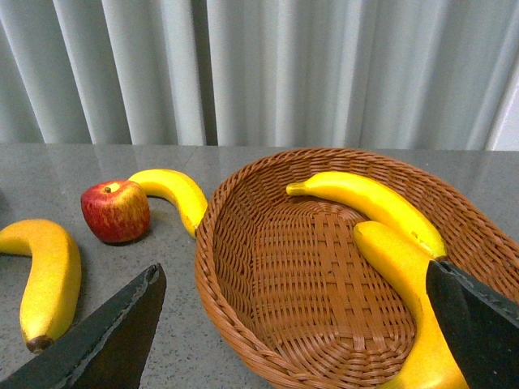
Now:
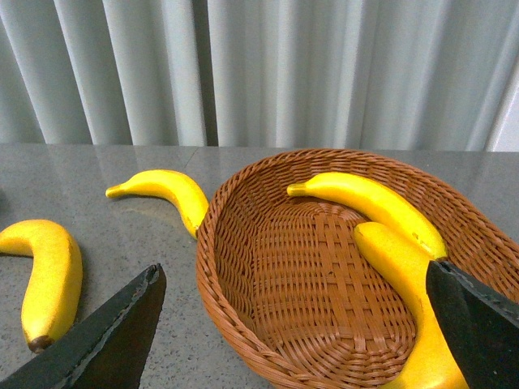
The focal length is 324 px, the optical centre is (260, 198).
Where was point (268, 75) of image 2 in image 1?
[267, 75]
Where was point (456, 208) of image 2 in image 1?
[456, 207]
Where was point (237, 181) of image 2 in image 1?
[236, 180]
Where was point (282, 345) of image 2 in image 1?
[281, 345]
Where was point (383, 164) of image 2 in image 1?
[383, 164]
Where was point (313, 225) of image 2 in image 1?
[312, 224]
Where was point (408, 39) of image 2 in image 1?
[407, 38]
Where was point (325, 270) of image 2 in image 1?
[324, 269]
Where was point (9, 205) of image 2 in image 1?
[8, 204]
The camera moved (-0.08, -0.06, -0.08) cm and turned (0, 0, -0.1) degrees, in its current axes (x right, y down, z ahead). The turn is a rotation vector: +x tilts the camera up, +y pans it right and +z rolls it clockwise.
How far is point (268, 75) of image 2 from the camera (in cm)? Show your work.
Match in image 1: (267, 75)
Lens distortion: small
Corrected for the turn = (267, 75) rotated by (0, 0, 0.1) degrees = (267, 75)
Shift in x = 267 - 268 = -1 px, too small to triangulate
Depth ~ 60.8 cm
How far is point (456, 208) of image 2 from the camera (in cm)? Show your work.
Match in image 1: (456, 207)
Lens distortion: small
Corrected for the turn = (456, 207) rotated by (0, 0, 0.1) degrees = (456, 207)
Shift in y = 207 - 208 = -1 px, too small to triangulate
Depth ~ 32.3 cm
